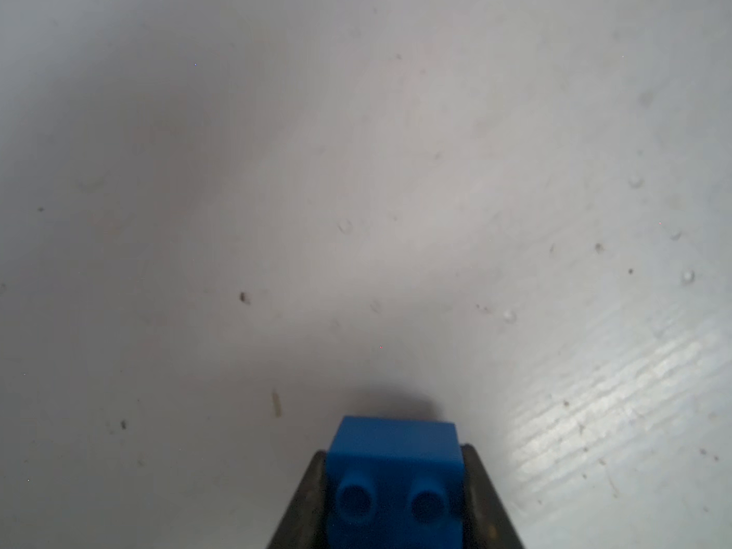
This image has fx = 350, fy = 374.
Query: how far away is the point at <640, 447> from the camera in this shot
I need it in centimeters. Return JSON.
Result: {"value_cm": 9.5}
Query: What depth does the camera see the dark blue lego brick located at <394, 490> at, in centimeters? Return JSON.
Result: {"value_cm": 7.6}
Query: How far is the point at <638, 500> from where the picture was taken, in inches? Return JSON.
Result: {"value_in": 3.8}
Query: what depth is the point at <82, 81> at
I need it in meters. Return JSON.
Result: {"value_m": 0.120}
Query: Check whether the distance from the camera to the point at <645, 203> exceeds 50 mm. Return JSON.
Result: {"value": true}
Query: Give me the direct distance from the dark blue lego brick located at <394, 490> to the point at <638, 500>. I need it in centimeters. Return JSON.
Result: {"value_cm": 7.5}
